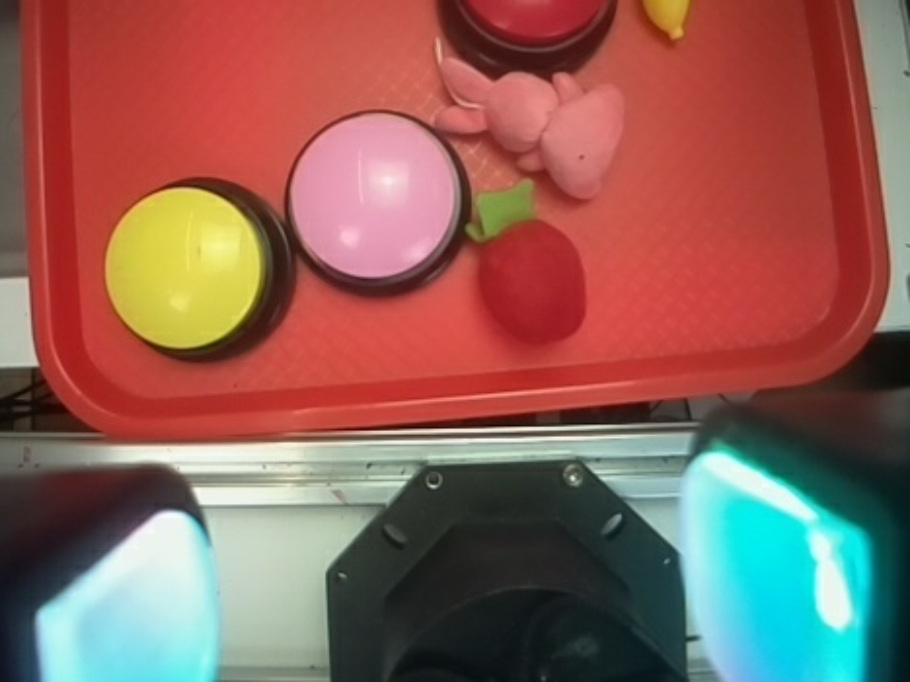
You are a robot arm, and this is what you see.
Q1. In this photo, which way should my eyes move to go from the pink button at <375, 195> to the pink plush toy, left or right? Answer in JSON.
A1. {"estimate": "right"}

Q2. Shifting the yellow button at <189, 265> which way, right or left in the camera view, would widen the horizontal gap between it and the pink button at <375, 195>? Answer in JSON.
A2. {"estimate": "left"}

Q3. From the viewpoint of someone looking out from the camera, is the red tray at <718, 36> on their left or right? Answer in JSON.
A3. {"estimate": "right"}

Q4. If you stood behind the lens, would the pink plush toy be on your right compared to the yellow button at <189, 265>? Answer in JSON.
A4. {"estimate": "yes"}

Q5. In a vertically flipped version of this photo, is the red tray at <718, 36> on the right or left? Answer in JSON.
A5. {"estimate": "right"}

